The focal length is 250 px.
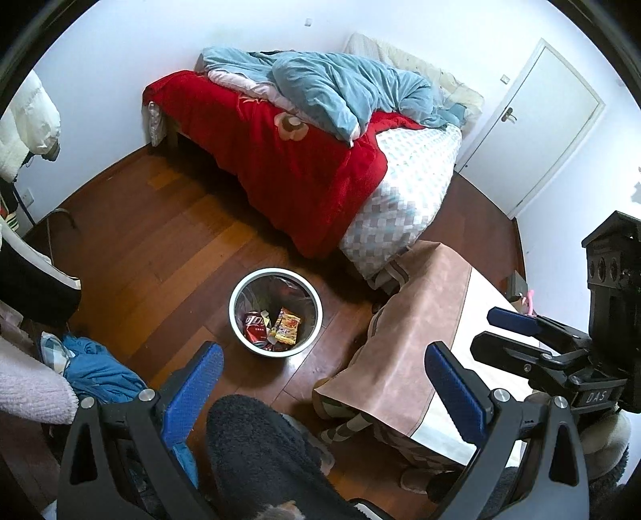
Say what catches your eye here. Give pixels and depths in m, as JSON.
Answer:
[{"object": "bed", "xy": [401, 191], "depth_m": 0.731}, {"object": "yellow-red snack wrapper", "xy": [287, 325], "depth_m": 0.749}, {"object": "round white-rimmed trash bin", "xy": [236, 316], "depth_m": 0.620}, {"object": "red blanket", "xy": [281, 160], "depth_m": 0.811}, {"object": "tan cloth", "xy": [404, 340], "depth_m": 0.520}, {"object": "crushed red soda can", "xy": [255, 324], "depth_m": 0.753}]

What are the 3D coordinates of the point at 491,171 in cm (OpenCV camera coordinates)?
(186.1, -110.5, 210.0)

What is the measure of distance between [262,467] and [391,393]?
28.7 cm

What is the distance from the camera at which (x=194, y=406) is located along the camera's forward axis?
0.257 feet

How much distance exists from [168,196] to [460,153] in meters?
2.743

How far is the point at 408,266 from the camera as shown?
2.840 feet

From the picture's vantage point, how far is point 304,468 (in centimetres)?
30.4

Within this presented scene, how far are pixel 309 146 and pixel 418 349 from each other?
0.700 meters

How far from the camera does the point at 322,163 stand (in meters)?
0.757

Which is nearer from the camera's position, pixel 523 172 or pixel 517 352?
pixel 517 352

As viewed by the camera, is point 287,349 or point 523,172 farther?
point 523,172

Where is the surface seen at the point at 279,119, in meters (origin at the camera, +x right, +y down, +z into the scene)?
(-0.160, -0.551, 0.767)

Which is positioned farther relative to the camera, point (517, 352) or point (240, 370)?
point (240, 370)

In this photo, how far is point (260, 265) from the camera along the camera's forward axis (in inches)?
40.02

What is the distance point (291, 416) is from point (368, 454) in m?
0.341

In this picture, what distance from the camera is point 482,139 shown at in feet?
6.344

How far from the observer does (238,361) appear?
787 millimetres

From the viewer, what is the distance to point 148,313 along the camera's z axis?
75.4cm
